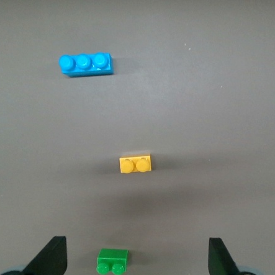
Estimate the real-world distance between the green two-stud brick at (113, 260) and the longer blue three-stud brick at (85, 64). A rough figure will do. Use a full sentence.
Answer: The real-world distance between the green two-stud brick at (113, 260) and the longer blue three-stud brick at (85, 64) is approximately 16 inches.
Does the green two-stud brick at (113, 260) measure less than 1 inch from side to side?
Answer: Nope.
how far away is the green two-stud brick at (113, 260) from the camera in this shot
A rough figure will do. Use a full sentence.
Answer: The green two-stud brick at (113, 260) appears at a camera distance of 20 inches.
